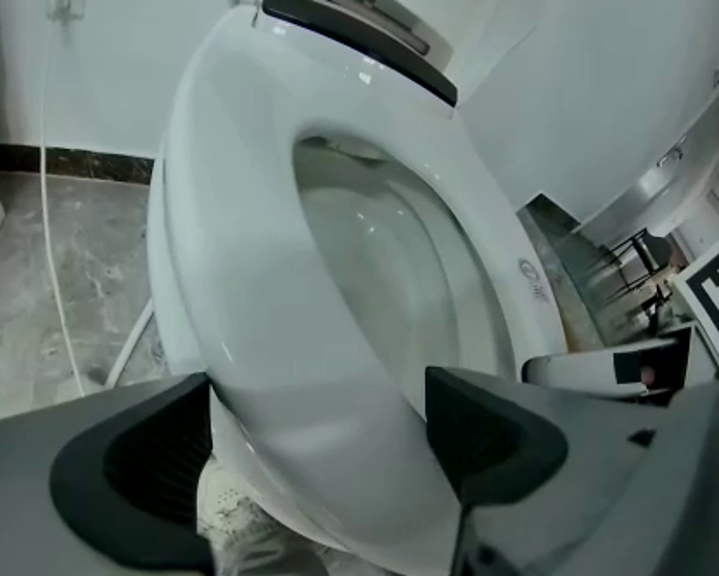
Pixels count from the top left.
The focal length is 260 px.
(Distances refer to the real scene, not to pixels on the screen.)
The straight-line distance between the point at 83,263 and the point at 517,184 is 142cm.
From the point at 491,120 to the point at 168,106 it is 84cm.
The camera is separated from the point at 491,120 by 65cm.
Of the point at 362,90 and the point at 443,402, the shallower in depth is the point at 443,402.
Measured in 3D, the distance from the point at 443,402 to the point at 509,154 is 99cm.
